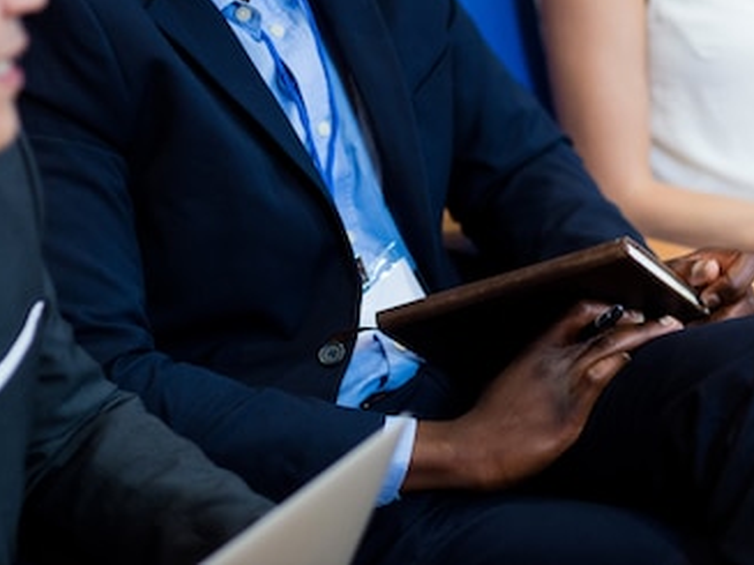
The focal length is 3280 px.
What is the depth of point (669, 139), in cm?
290.8
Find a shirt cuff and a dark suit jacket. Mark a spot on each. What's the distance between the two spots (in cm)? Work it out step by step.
Shirt cuff: at (397, 457), depth ≈ 232.6 cm
Dark suit jacket: at (234, 174), depth ≈ 232.9 cm
Gap across the image ≈ 23.3 cm
Depth gap = 232.9 − 232.6 = 0.3 cm
Total distance = √(gap across the image² + depth gap²) = √(23.3² + 0.3²) = 23.3 cm
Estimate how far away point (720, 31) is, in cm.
287.9
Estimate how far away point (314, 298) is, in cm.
239.6
